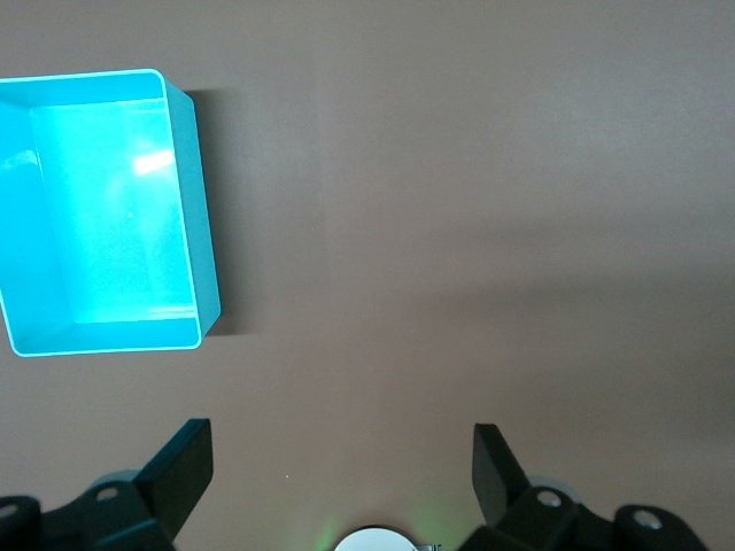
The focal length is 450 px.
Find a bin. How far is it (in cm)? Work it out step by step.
Pixel: (195, 219)
Edge pixels: (99, 72), (112, 351)
Size in the image = sqrt((112 - 99)**2 + (351 - 72)**2) = 279 px
Real size ~ 32.7 cm
Distance from the camera = focal length * real size / size in the image = 450 * 32.7 / 279 = 52.7 cm
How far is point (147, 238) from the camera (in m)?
0.62
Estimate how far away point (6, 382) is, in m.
0.67
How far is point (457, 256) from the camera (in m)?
0.61
